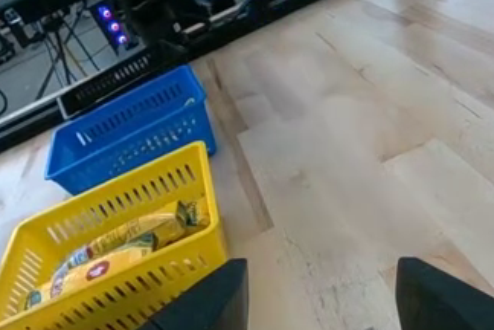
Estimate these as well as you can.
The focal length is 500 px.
Aiming the tool tip at the yellow basket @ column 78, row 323 without moving forward requires 0.128 m to the left and 0.115 m down.
Relative to the camera, the yellow basket sits at a depth of 0.287 m.
